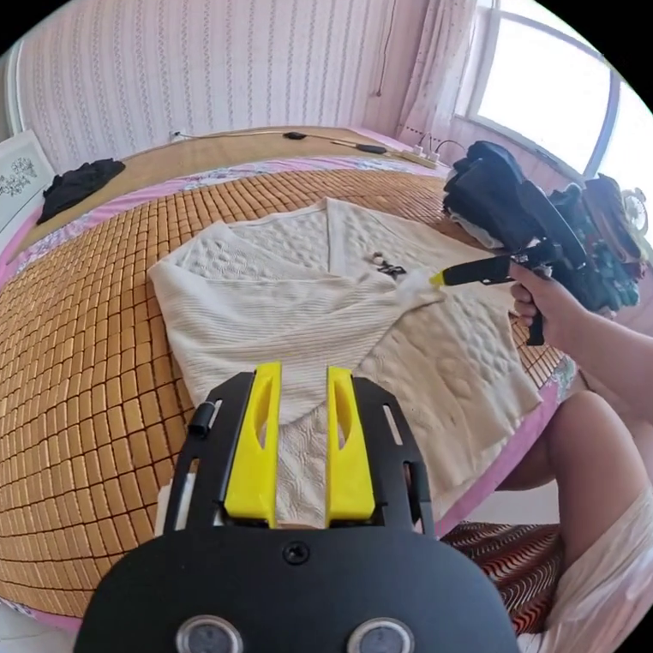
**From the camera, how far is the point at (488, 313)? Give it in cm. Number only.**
47.8

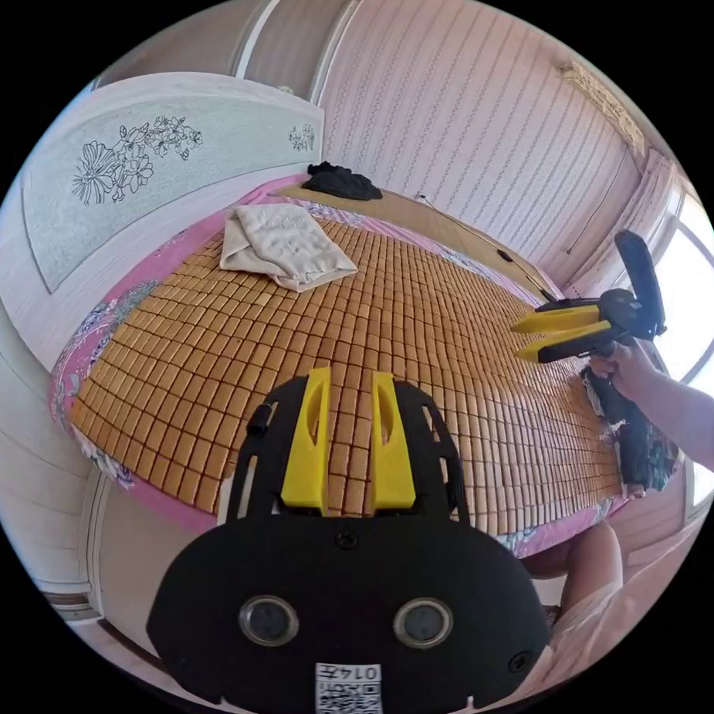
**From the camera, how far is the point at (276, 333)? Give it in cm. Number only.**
42.6

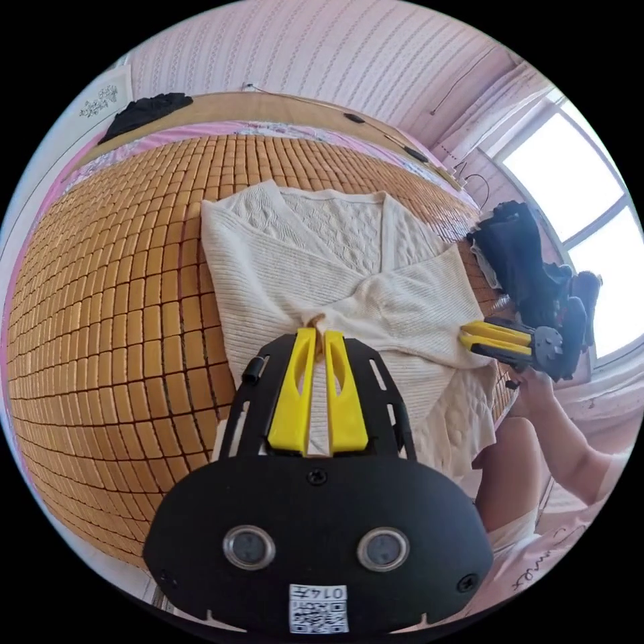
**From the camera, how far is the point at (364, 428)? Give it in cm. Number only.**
6.6

